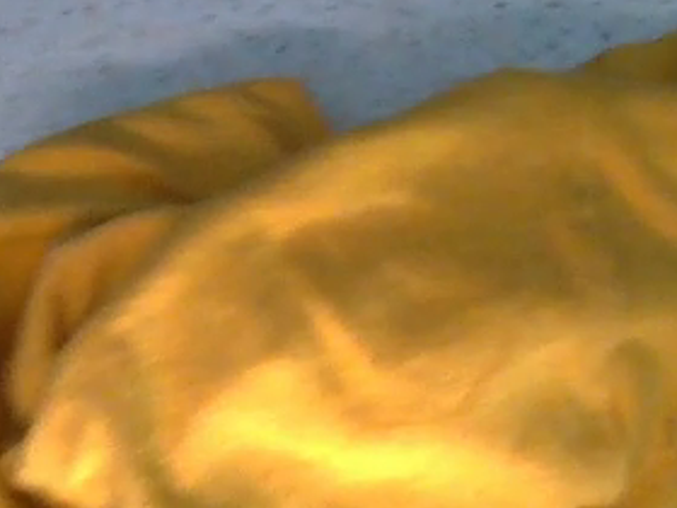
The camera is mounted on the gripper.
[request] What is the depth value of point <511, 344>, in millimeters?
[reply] Looks like 217 mm.
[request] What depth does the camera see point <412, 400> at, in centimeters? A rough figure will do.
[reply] 22 cm, roughly.
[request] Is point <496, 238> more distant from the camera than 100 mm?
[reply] Yes
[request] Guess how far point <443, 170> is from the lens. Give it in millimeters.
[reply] The camera is 228 mm from point <443, 170>.
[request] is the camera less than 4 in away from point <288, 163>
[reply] No
